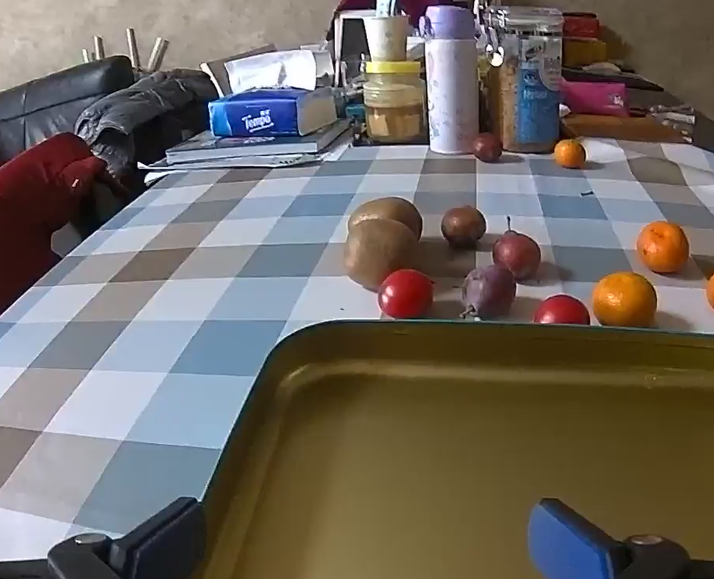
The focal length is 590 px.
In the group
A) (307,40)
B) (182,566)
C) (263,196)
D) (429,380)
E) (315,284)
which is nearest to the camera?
(182,566)

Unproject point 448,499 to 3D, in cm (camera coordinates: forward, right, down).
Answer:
(25.1, 4.2, 9.5)

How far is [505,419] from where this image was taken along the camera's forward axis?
29.3cm

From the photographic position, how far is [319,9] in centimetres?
174.4

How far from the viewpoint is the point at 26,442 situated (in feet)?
1.025

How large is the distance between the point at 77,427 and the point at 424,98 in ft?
2.058

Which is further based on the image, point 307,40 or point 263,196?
point 307,40

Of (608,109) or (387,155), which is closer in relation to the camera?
(387,155)

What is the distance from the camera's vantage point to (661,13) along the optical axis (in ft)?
4.978

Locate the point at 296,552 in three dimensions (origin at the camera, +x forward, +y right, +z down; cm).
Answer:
(23.3, -2.7, 11.2)

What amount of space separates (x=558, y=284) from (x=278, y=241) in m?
0.251

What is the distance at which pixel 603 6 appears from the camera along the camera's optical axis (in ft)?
5.110

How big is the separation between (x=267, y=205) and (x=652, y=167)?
1.510ft

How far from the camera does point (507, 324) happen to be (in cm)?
31.0

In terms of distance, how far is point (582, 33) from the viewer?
1525 mm

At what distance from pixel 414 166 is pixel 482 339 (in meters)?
0.417

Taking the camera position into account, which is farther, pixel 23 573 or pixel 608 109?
pixel 608 109

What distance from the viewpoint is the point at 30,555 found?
0.773ft

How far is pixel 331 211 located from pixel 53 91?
5.770ft

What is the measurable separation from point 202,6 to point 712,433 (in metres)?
1.999

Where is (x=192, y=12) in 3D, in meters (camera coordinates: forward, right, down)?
(1.814, -0.564, -0.978)

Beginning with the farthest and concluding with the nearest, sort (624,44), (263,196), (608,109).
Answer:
(624,44)
(608,109)
(263,196)

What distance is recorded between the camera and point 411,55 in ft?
2.770
